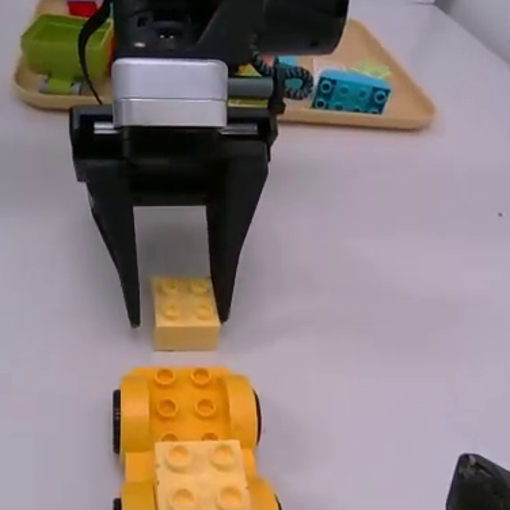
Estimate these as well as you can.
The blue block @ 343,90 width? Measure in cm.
Around 3.2 cm

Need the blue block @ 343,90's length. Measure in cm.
Around 6.2 cm

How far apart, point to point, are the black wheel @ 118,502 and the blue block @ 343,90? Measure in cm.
Around 40.2 cm

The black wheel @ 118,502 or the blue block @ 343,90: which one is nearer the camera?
The black wheel

